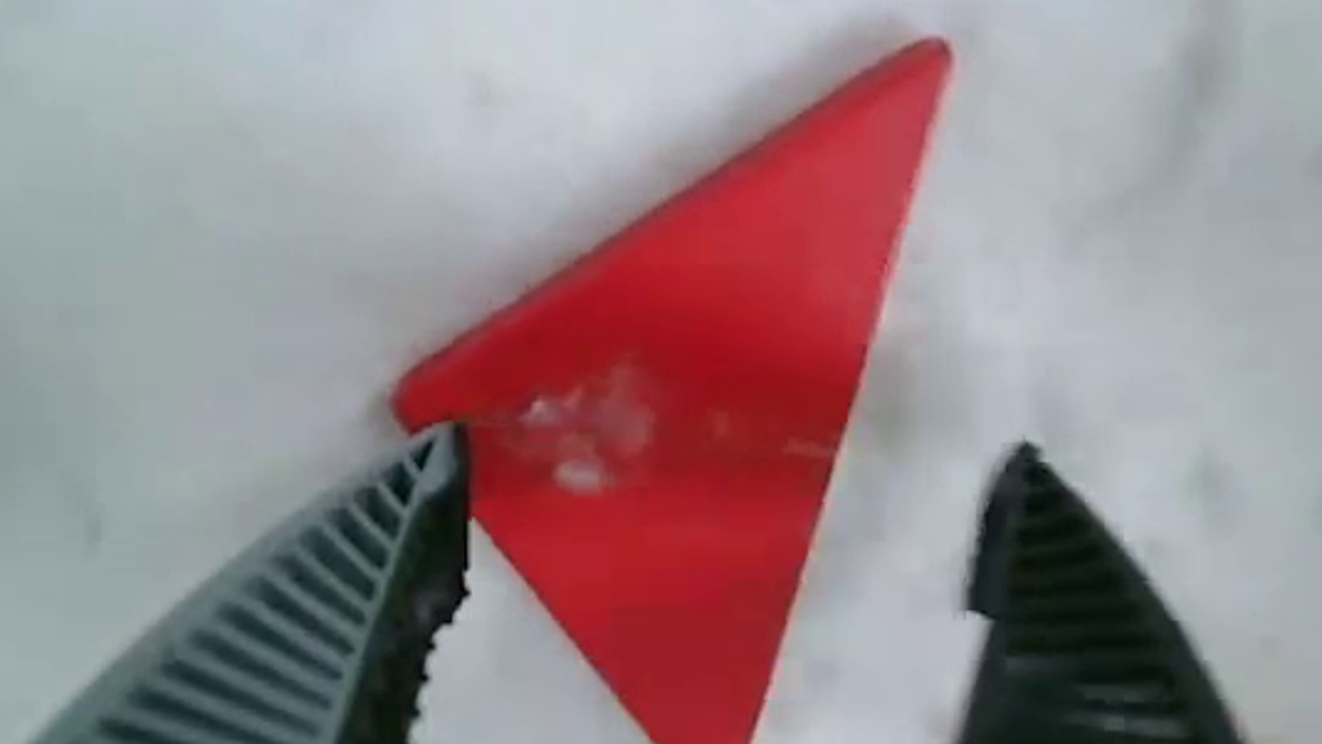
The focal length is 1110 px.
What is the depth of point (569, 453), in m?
0.12
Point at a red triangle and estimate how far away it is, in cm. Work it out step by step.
Position in the image: (656, 401)
Edges: (483, 326), (841, 433)
Size in pixels = sqrt((841 - 483)^2 + (433 - 326)^2) = 374 px
Physical size: about 4.0 cm
Depth = focal length * physical size / size in pixels = 1110 * 4.0 / 374 = 11.9 cm
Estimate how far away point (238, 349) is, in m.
0.13
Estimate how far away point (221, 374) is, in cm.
12.8
